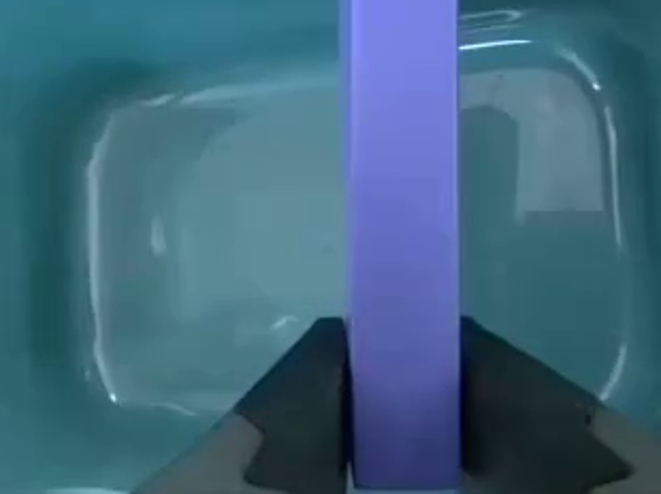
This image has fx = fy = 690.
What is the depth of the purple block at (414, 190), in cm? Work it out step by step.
Physical span ≈ 1.3 cm
Edges: (346, 190), (457, 190)
Span in the image = 457 - 346 = 111 px
Distance from the camera = focal length × physical span / span in the image = 690 × 1.3 / 111 = 8.1 cm
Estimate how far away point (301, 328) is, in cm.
15.6
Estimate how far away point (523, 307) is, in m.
0.140
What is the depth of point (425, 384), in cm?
8.3
